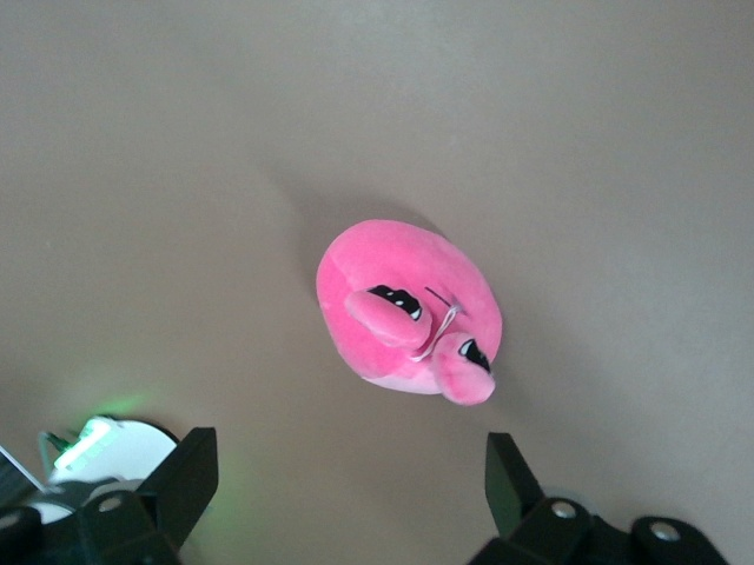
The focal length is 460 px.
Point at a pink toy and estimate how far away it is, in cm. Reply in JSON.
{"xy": [409, 308], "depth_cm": 32.7}
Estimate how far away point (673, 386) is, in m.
0.48
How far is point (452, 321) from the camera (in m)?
0.37
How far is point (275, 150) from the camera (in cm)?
48.6
